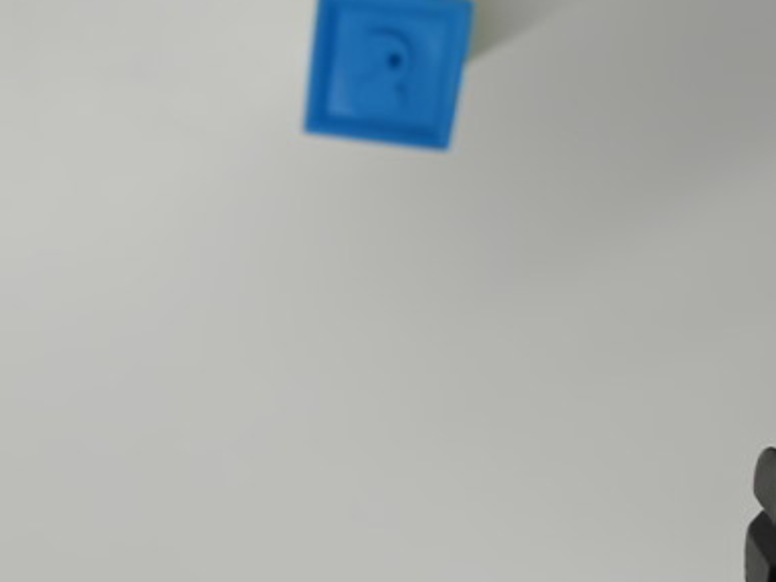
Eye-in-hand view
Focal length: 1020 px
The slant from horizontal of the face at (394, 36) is 2 degrees.
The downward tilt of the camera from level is 67 degrees.
